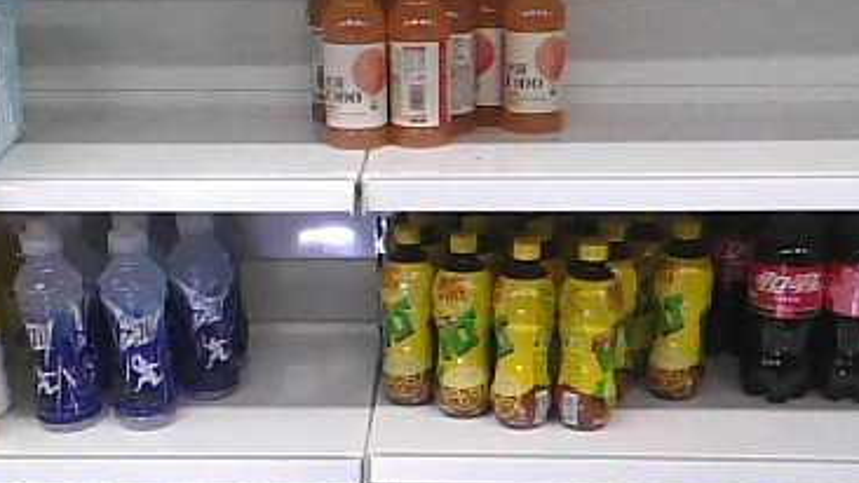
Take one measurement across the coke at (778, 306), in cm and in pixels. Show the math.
Physical size ≈ 7.6 cm
Edge pixels: (746, 302), (818, 311)
Size in the image = √((818 - 746)² + (311 - 302)²) = 73 px
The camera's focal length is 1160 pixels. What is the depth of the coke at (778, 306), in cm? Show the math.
Depth = focal length · physical size / size in the image = 1160 · 7.6 / 73 = 120.8 cm
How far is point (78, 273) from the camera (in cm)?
122.2
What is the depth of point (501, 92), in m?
1.262
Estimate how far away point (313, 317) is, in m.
1.523
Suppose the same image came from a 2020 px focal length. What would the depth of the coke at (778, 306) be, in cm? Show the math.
Depth = focal length · physical size / size in the image = 2020 · 7.6 / 73 = 210.3 cm
